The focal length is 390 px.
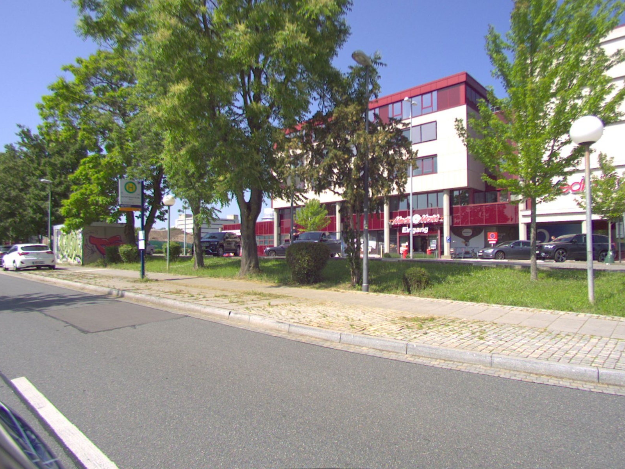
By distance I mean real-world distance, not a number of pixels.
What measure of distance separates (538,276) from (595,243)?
276 cm

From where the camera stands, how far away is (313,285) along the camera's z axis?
38.3 feet

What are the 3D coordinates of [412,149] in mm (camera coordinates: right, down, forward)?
(2654, -2198, 10214)

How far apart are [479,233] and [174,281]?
119ft

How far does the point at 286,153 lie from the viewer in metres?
11.3

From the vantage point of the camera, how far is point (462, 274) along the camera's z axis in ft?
36.0

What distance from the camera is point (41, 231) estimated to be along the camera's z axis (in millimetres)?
35764

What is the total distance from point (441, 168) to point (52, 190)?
36191 mm

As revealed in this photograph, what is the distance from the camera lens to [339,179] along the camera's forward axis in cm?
1110

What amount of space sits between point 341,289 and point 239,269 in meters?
7.35

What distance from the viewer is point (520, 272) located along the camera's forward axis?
10790 mm

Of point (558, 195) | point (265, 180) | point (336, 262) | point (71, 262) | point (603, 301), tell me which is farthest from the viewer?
point (71, 262)

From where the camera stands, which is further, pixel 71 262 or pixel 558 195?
pixel 71 262

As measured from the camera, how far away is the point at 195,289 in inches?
456

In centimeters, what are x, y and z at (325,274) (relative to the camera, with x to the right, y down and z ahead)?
(45, 132, 1332)

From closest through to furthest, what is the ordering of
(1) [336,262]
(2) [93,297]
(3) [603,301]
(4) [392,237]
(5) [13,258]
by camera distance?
(3) [603,301] → (2) [93,297] → (1) [336,262] → (5) [13,258] → (4) [392,237]

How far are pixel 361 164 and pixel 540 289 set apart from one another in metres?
5.00

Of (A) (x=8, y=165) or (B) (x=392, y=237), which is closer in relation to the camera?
(A) (x=8, y=165)

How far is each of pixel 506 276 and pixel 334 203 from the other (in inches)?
1657

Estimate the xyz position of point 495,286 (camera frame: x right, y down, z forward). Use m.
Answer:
(4.42, 1.22, 9.20)

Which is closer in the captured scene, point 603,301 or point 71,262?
point 603,301

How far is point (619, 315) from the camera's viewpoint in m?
6.53

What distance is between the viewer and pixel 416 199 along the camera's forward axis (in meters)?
43.7
